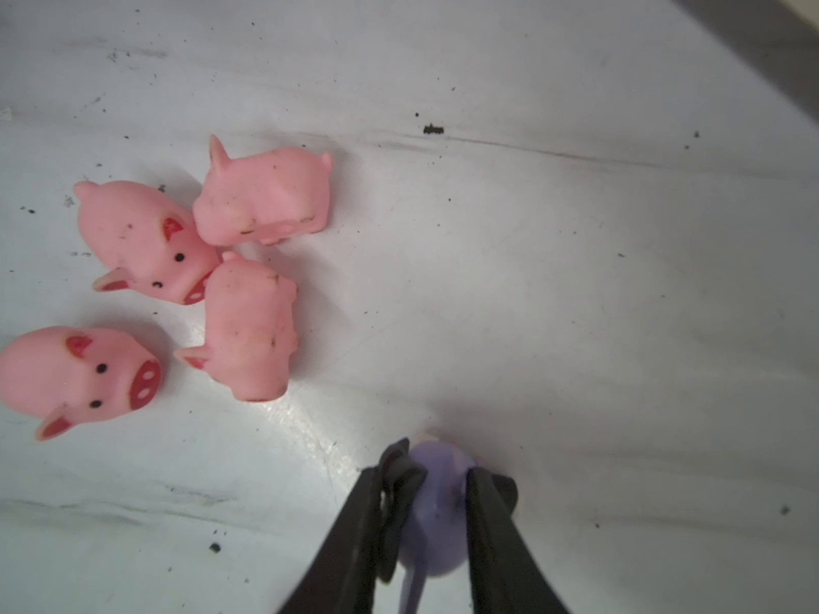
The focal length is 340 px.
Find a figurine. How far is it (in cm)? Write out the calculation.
Location: (69, 376)
Edge pixels: (55, 326), (86, 422)
Size in pixels = √((86 − 55)² + (422 − 326)²) = 101 px
Physical size ≈ 3.2 cm
Distance from the camera = focal length × physical size / size in pixels = 340 × 3.2 / 101 = 10.8 cm
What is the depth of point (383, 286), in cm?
13.5
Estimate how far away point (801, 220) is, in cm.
13.1
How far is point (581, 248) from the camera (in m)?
0.133
